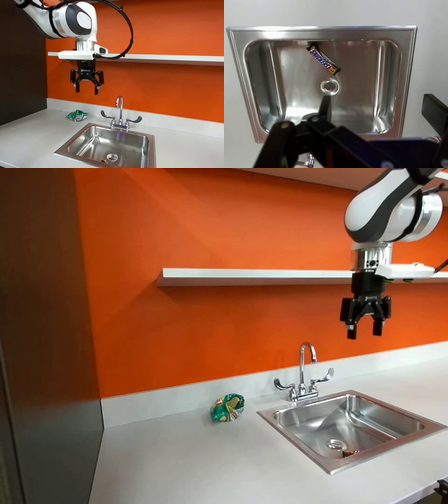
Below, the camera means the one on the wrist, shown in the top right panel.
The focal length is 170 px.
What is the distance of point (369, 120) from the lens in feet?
2.062

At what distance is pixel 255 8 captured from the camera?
421 mm

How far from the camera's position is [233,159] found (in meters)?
0.623

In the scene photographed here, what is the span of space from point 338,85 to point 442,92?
327mm

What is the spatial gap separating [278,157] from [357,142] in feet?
0.126

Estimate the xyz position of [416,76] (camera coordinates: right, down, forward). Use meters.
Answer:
(0.228, -0.022, 0.471)

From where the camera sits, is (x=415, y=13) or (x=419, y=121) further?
(x=419, y=121)

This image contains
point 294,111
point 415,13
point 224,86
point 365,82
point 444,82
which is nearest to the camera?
point 415,13

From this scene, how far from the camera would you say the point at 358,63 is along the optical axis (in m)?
0.569

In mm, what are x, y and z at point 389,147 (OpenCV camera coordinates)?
(28, 33, 87)

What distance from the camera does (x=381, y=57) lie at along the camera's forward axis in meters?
0.544

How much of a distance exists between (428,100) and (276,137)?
0.125 m

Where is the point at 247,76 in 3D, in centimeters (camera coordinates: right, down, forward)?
(-24.6, -2.2, 48.9)

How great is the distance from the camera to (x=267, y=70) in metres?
0.560

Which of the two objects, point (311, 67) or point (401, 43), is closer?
point (401, 43)

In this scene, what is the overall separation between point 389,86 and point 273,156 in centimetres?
51.0

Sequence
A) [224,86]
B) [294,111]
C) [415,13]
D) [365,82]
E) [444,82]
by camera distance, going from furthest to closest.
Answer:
[294,111] → [365,82] → [224,86] → [444,82] → [415,13]

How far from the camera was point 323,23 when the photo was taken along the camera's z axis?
426 millimetres

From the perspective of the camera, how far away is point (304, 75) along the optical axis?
60.0 centimetres

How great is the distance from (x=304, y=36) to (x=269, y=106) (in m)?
0.295

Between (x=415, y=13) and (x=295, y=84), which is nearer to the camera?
(x=415, y=13)

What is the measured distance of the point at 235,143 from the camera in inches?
23.40

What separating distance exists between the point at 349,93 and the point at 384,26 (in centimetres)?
27.7
